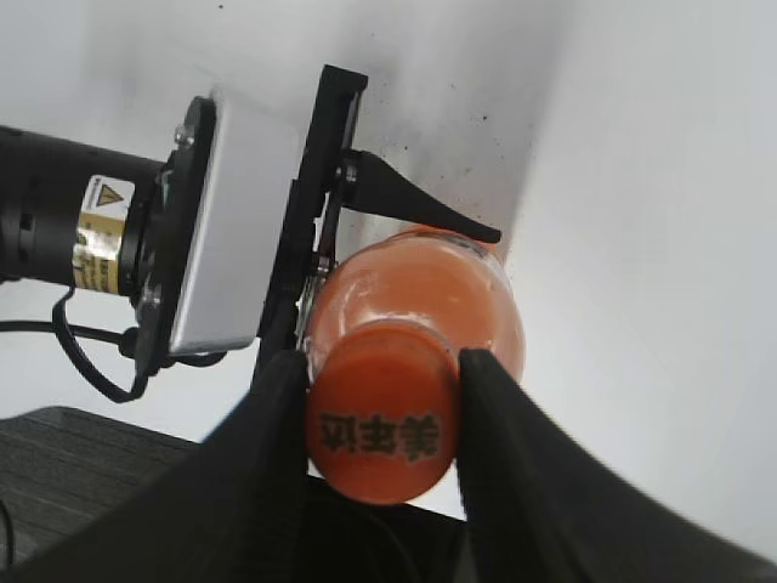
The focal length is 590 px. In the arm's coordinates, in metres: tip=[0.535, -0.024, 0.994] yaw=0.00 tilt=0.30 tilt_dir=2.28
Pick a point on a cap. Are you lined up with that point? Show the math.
Cap: at (383, 431)
Spot straight below the gripper: (385, 394)
Error right in the image ≈ 0.000 m
Error up in the image ≈ -0.007 m
Image right, in the arm's axes = (cos(yaw), sin(yaw)) = (cos(0.00), sin(0.00)) = (1.000, 0.000)
Image up, in the arm's axes = (-sin(yaw), cos(yaw)) = (0.000, 1.000)
Move = error right × image right + error up × image up = 0.000 × (1.000, 0.000) + (-0.007) × (0.000, 1.000) = (0.000, -0.007) m
Target = tip + move = (0.535, -0.024) + (0.000, -0.007) = (0.535, -0.031) m
Distance to move = √(0.000² + (-0.007)²) = 0.007 m
Lined up (within 0.02 m)? 0.007 < 0.02, so yes
